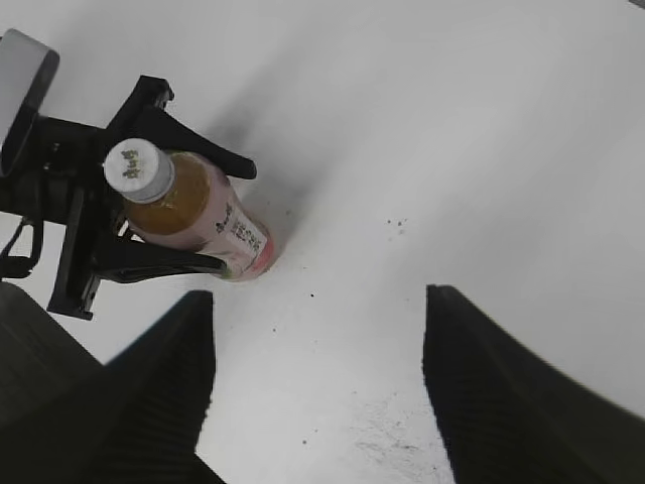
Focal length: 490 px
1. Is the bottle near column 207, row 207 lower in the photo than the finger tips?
no
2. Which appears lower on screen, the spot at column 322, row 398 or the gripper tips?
the spot at column 322, row 398
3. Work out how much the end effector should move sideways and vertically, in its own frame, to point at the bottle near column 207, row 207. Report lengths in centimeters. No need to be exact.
6 left, 4 down
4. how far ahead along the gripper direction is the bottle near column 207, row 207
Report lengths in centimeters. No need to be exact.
16
